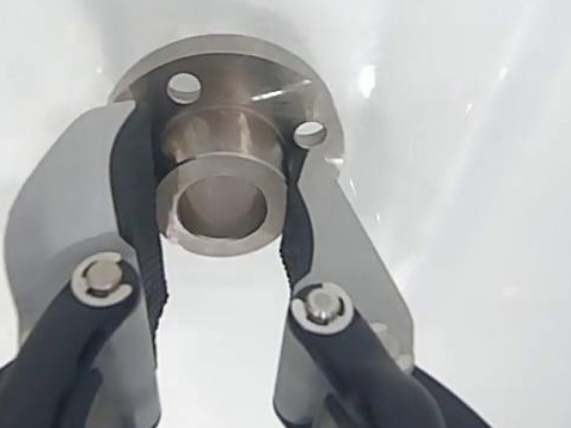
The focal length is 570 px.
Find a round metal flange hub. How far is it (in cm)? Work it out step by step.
Pixel: (238, 107)
Opposite edges: (199, 37), (273, 239)
Size in the image = √((273 − 199)² + (239 − 37)²) = 215 px
Actual size ≈ 4.9 cm
Distance from the camera = focal length × actual size ÷ size in the image = 570 × 4.9 ÷ 215 = 13.0 cm
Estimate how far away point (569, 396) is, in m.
0.279
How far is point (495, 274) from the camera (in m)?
0.207
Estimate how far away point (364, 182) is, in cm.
17.6
